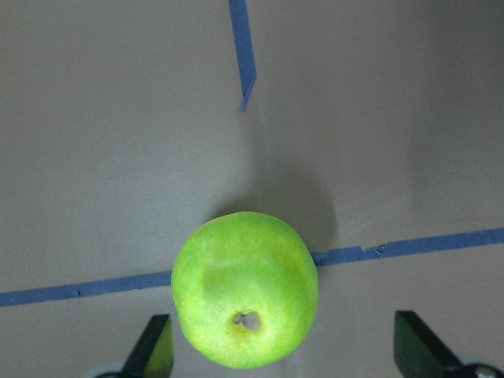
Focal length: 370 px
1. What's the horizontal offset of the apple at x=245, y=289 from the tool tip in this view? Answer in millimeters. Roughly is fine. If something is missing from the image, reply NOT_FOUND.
16 left
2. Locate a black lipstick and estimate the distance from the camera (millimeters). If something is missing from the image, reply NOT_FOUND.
NOT_FOUND
